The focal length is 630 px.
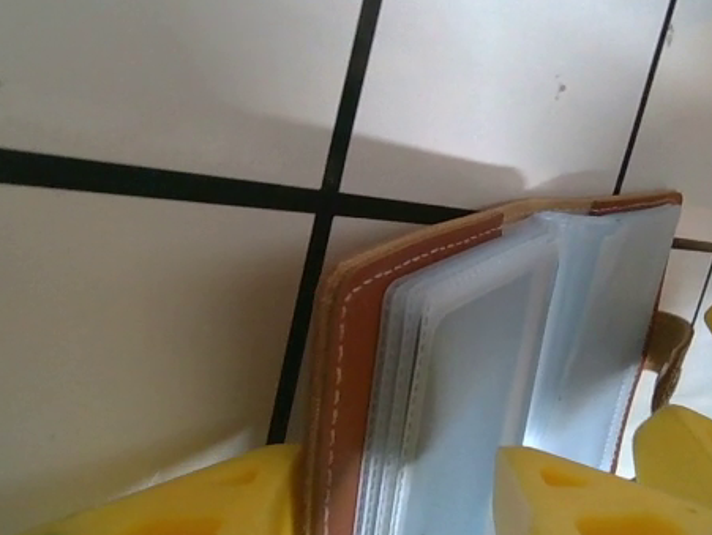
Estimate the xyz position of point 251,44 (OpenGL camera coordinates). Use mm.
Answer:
(-14, 30, -84)

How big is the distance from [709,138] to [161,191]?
0.186 m

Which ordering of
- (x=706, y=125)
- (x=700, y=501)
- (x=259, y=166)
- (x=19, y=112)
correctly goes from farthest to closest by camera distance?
(x=706, y=125) → (x=700, y=501) → (x=259, y=166) → (x=19, y=112)

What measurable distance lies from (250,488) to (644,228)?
5.18 inches

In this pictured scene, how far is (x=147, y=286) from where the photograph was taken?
0.281 ft

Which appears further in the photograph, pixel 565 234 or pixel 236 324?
pixel 565 234

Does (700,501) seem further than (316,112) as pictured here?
Yes

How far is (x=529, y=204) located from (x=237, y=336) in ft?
0.239

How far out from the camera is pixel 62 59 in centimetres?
7.0

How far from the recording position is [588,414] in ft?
0.556

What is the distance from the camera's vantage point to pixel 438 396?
0.329ft

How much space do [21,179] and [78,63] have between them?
1.4 cm

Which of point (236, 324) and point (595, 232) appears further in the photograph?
point (595, 232)

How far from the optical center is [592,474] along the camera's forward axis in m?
0.079

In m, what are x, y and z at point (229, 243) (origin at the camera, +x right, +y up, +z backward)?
(-0.018, 0.004, -0.092)

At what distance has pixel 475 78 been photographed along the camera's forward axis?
115 millimetres

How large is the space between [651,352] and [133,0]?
18.6 centimetres

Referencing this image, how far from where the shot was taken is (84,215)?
0.254ft

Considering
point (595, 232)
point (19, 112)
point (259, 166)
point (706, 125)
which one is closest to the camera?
point (19, 112)

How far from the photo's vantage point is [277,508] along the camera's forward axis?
3.04 inches

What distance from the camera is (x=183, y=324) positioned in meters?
0.091

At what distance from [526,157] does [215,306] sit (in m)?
0.076

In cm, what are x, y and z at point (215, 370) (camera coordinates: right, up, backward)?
(-2.1, -1.6, -9.7)
